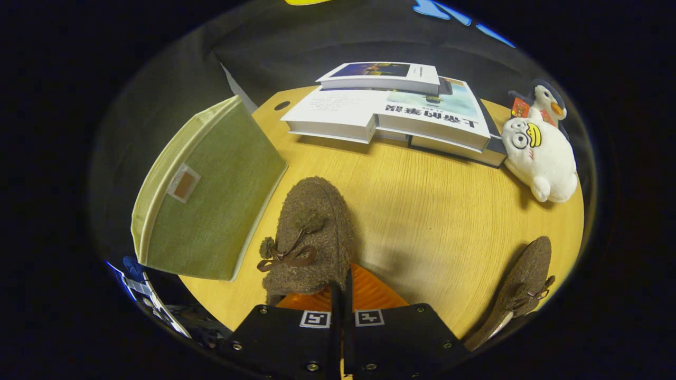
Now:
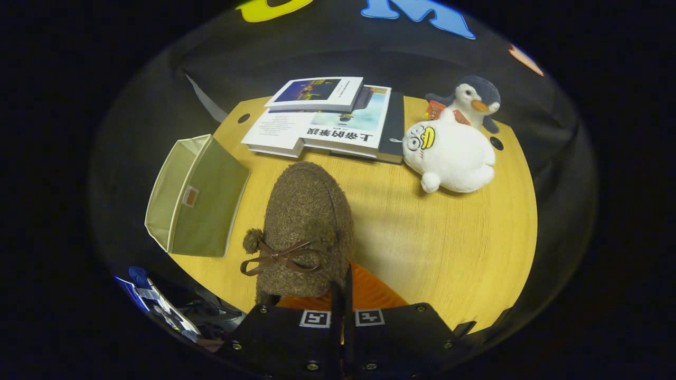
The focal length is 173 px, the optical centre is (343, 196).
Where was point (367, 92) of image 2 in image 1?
[443, 81]
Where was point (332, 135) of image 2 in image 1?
[426, 115]
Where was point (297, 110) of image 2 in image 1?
[362, 87]
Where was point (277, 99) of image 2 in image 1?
[333, 75]
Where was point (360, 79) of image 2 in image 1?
[433, 67]
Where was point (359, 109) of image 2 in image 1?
[445, 94]
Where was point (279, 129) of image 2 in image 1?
[339, 105]
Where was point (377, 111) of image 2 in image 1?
[467, 100]
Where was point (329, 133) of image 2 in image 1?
[420, 112]
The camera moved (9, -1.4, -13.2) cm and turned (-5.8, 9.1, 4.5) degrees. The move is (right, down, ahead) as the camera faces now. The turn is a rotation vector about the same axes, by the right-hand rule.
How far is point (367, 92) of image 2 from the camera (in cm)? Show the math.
In image 1: (443, 81)
Lens distortion: too large to triangulate
Depth by eye: about 36.7 cm
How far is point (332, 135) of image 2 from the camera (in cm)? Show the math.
In image 1: (426, 115)
Lens distortion: too large to triangulate
Depth by eye: about 32.0 cm
